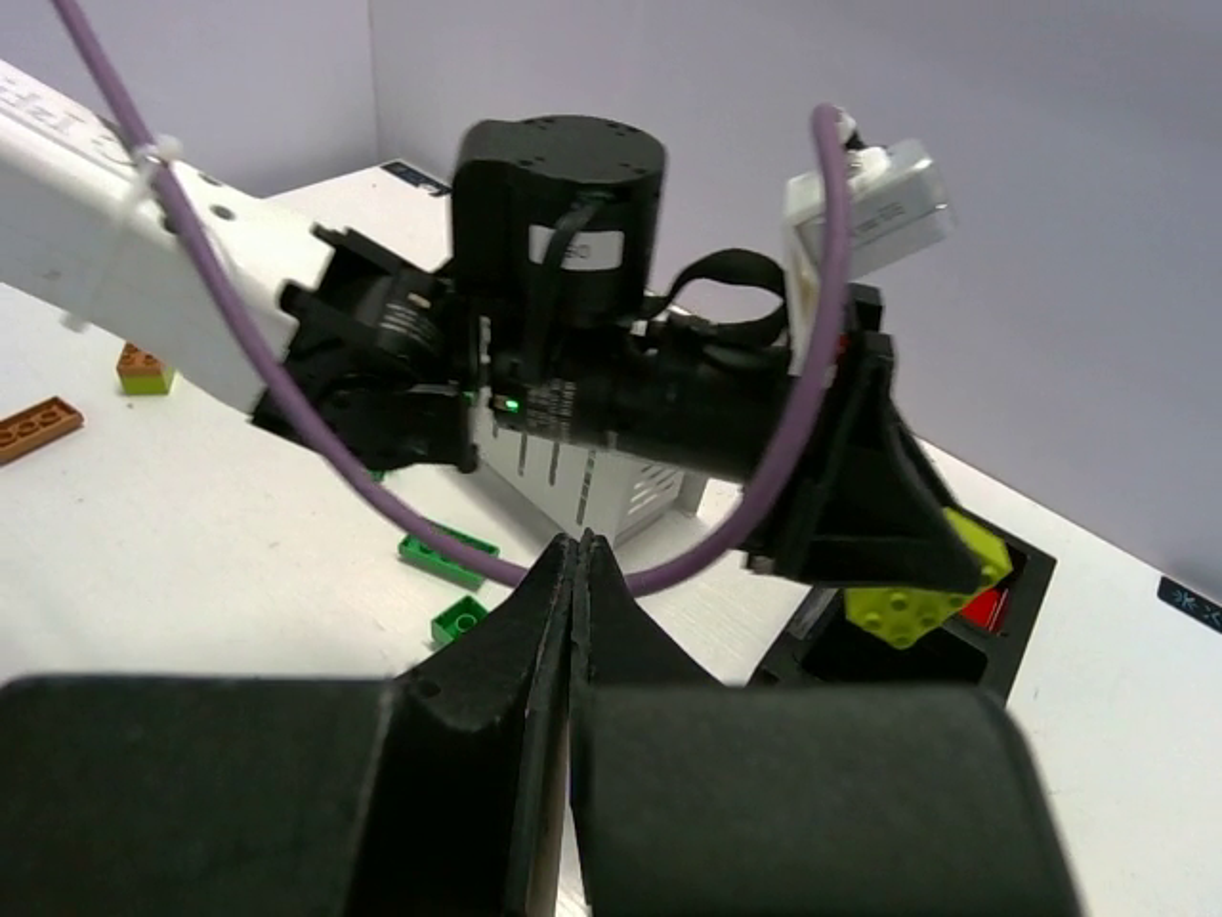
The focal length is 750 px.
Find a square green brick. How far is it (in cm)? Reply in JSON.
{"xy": [443, 621], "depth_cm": 47.9}
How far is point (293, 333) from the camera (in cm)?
25.5
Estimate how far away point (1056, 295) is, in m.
0.590
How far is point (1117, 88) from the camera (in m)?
0.508
